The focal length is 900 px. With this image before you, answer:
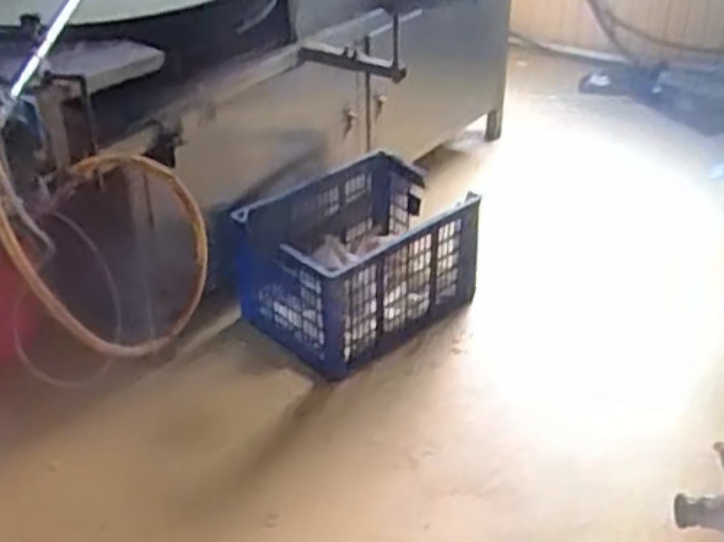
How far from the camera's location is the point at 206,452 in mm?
1728

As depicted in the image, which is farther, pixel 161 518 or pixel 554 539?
pixel 161 518

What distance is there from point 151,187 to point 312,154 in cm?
61.6

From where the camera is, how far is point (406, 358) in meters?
1.831

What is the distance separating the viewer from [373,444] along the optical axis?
1672mm

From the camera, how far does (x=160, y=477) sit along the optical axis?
167.1 cm

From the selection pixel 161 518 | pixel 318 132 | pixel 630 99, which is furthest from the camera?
pixel 630 99

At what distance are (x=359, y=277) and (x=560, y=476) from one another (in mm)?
516

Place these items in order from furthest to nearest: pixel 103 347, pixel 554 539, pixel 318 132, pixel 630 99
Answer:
pixel 630 99 > pixel 318 132 > pixel 554 539 > pixel 103 347

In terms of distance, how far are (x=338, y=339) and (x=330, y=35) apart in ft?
1.999

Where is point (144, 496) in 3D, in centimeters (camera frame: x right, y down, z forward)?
(-39.7, 41.1, 163.2)

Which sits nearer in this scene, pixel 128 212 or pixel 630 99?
pixel 128 212

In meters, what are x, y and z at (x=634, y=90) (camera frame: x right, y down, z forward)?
(0.770, -0.510, 2.561)

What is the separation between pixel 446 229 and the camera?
5.842 ft

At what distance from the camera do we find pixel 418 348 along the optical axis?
1.866 meters

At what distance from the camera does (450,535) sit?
1.481 metres

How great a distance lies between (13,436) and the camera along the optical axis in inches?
68.62

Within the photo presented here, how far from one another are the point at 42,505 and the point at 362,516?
0.559 metres

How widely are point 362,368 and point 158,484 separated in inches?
19.25

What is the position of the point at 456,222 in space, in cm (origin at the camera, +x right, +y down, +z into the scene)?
(18.5, -9.5, 177.1)

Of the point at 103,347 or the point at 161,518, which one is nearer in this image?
the point at 103,347

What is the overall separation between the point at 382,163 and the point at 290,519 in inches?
28.48

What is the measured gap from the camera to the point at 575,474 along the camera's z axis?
151.5cm
